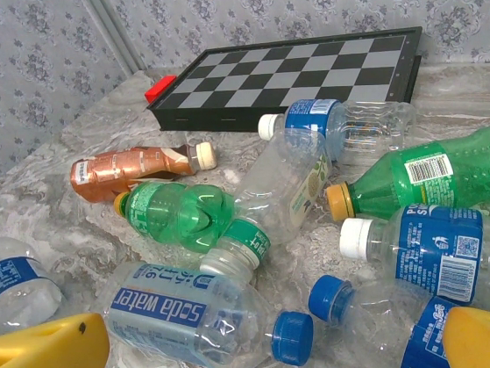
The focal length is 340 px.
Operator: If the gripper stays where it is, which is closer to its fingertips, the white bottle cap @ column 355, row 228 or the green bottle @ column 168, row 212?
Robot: The white bottle cap
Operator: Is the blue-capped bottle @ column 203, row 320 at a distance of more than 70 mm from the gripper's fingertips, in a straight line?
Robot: Yes
